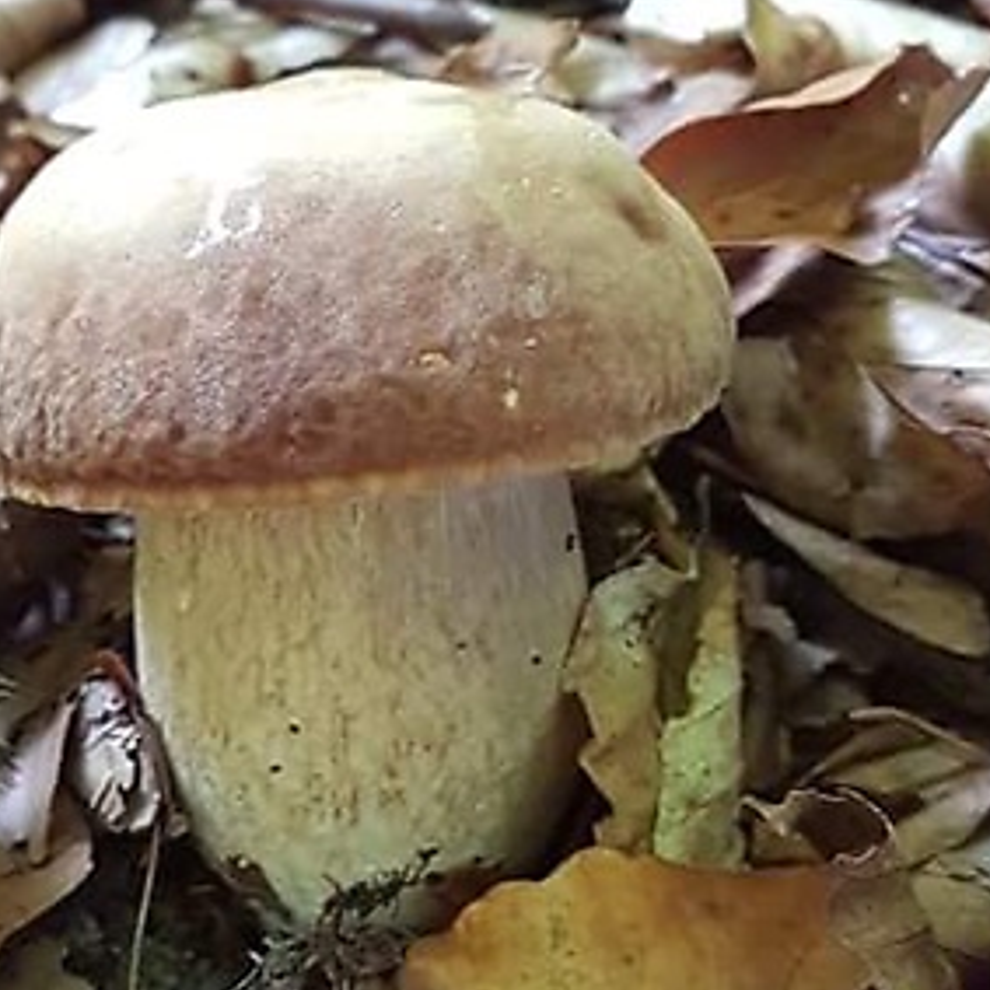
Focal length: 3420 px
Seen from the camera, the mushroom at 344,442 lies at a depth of 0.279 m.
